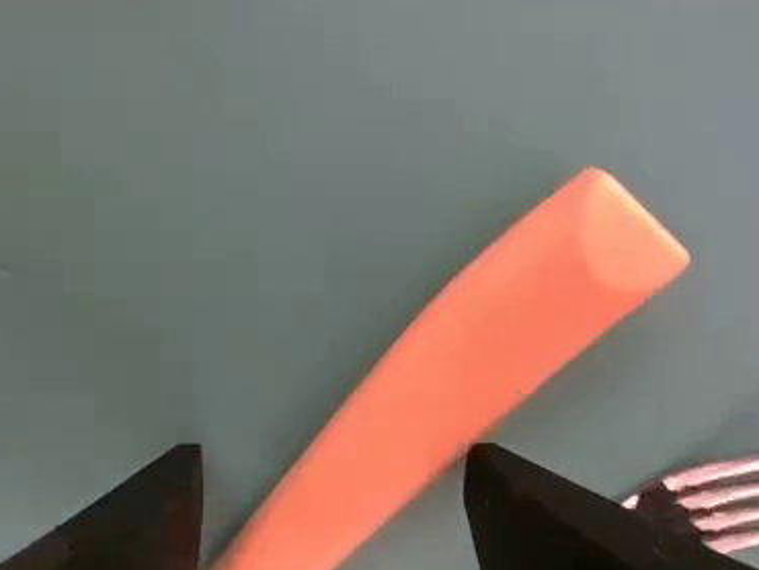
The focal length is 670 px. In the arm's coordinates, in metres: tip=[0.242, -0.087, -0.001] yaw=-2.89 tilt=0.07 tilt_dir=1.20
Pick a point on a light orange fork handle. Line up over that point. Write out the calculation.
Light orange fork handle: at (425, 445)
Spot straight below the gripper: (351, 471)
Gap right in the image ≈ 0.012 m
Gap up in the image ≈ 0.005 m
Image right, in the arm's axes = (cos(yaw), sin(yaw)) = (cos(-2.89), sin(-2.89)) = (-0.969, -0.249)
Image up, in the arm's axes = (-sin(yaw), cos(yaw)) = (0.249, -0.969)
Move = gap right × image right + gap up × image up = 0.012 × (-0.969, -0.249) + 0.005 × (0.249, -0.969) = (-0.010, -0.008) m
Goal = tip + move = (0.242, -0.087) + (-0.010, -0.008) = (0.232, -0.095) m
Length of the move = √((-0.010)² + (-0.008)²) = 0.013 m
Already lined up (within 0.02 m)? 0.013 < 0.02, so yes
